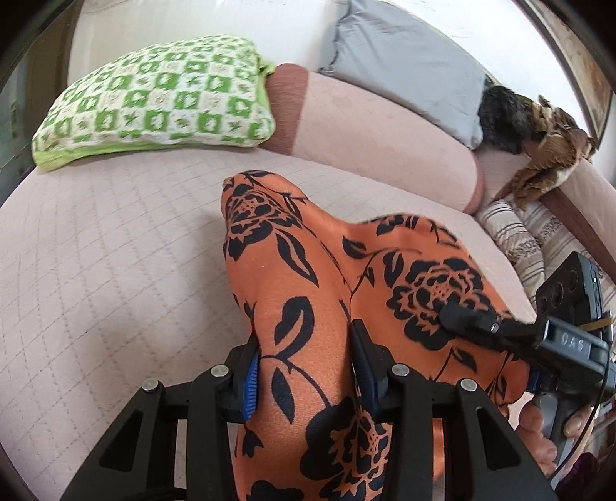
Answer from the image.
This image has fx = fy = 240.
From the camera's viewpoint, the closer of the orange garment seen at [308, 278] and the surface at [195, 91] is the orange garment seen at [308, 278].
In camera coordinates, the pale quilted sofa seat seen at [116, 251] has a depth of 7.5 inches.
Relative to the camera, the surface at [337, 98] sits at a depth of 18.3 inches.
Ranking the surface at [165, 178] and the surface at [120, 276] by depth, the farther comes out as the surface at [165, 178].
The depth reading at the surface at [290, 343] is 3.5 inches.
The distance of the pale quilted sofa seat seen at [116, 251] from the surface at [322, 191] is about 13.2 inches.
